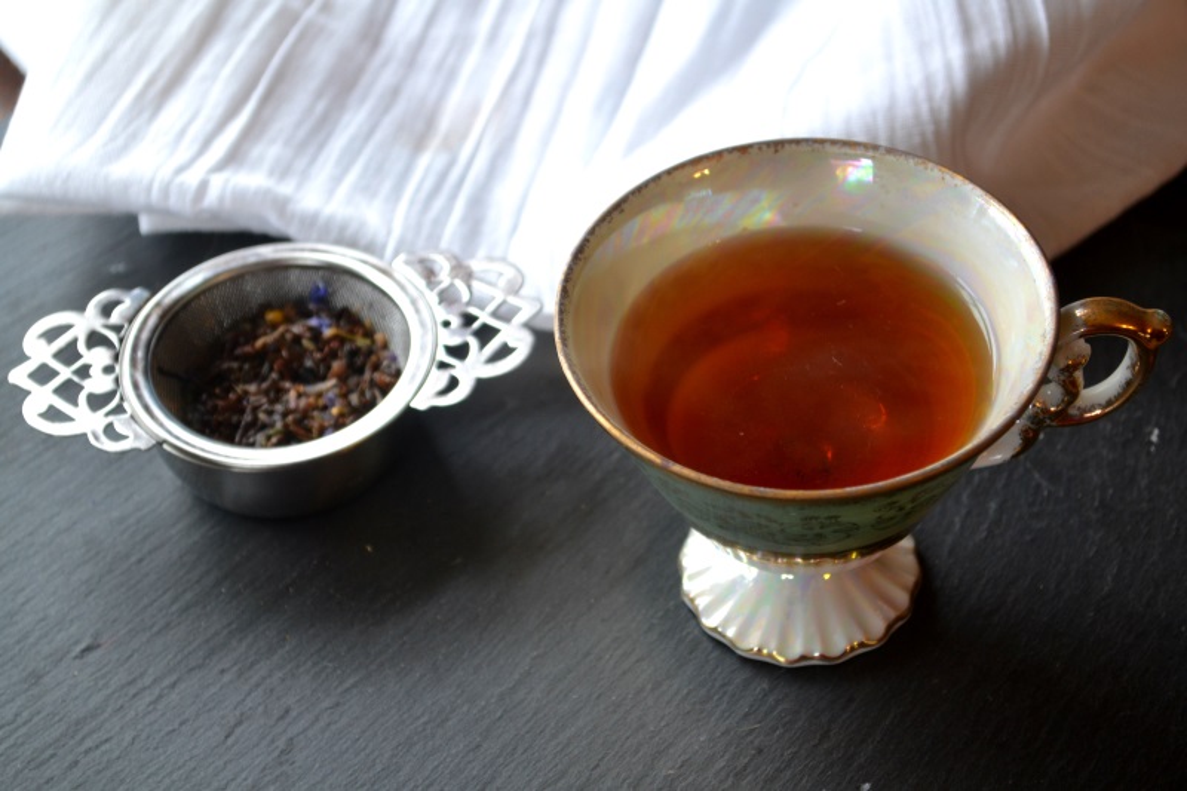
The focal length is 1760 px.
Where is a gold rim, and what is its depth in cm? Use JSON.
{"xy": [763, 490], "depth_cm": 29.2}
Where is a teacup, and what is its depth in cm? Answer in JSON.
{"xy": [862, 527], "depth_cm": 30.8}
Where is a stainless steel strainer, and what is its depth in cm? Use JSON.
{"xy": [201, 306], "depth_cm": 40.4}
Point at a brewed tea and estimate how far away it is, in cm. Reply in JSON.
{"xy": [801, 362], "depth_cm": 35.3}
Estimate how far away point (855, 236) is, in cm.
34.8
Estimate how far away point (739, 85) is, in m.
0.42
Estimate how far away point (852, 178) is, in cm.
34.1
